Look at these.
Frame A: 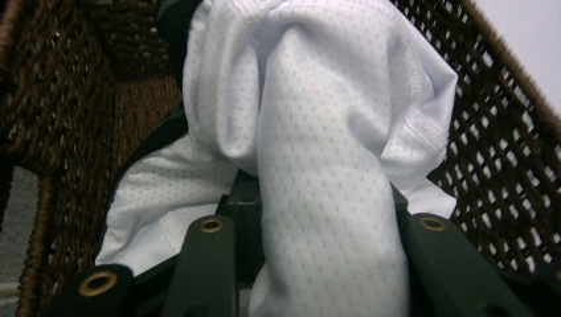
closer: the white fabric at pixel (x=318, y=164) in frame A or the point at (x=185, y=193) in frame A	The white fabric at pixel (x=318, y=164) in frame A
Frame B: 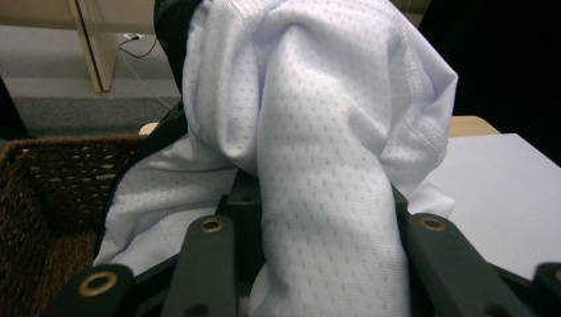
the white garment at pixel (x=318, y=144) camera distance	3 inches
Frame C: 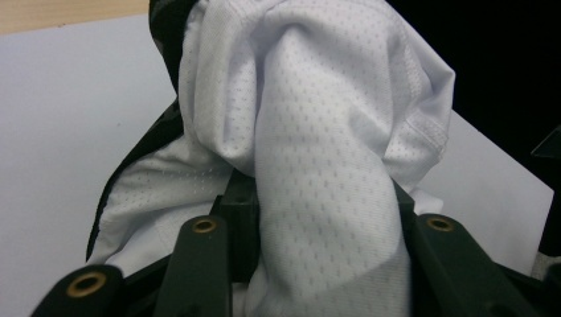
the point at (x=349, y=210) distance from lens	3 inches
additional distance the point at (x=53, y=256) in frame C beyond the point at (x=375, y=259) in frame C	5 inches
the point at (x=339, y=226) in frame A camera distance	3 inches
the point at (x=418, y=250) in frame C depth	3 inches
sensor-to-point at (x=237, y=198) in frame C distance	3 inches
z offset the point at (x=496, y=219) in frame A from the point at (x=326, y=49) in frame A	4 inches
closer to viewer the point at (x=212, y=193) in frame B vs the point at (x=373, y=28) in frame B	The point at (x=373, y=28) in frame B
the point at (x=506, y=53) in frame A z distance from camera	6 inches
